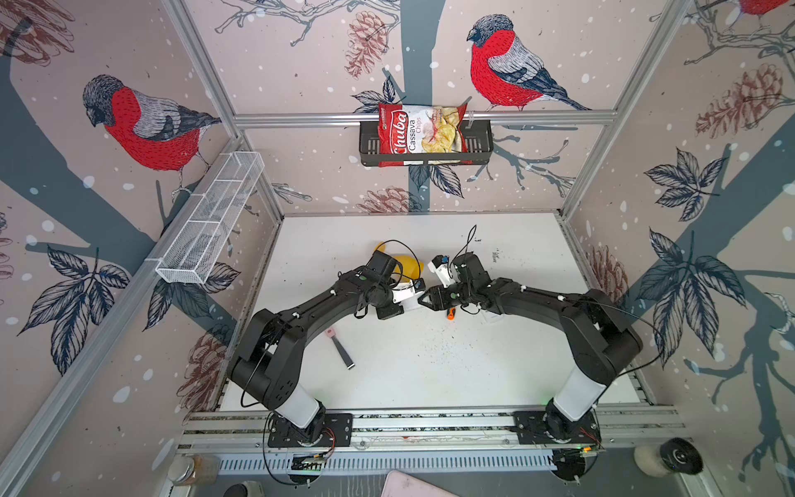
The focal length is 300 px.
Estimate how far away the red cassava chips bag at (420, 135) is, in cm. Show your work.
Endpoints: (378, 135), (462, 135)
Physical size ≈ 24.8 cm
Size in pixels = 462 - 378 = 84 px
Distance from the camera = focal length · physical size / size in pixels = 300 · 24.8 / 84 = 88.6 cm
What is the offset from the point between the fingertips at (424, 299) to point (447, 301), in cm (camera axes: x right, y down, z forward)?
5.8, -1.2, -8.5
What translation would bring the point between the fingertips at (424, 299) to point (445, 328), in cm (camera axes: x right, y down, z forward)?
6.6, 9.2, 2.4
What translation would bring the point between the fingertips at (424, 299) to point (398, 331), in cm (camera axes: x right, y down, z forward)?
-7.7, 10.0, 1.5
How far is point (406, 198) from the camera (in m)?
1.237
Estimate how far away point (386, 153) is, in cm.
90.7
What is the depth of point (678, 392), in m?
0.782
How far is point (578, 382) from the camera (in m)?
0.563
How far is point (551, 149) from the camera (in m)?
1.066
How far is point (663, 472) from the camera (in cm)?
63.9
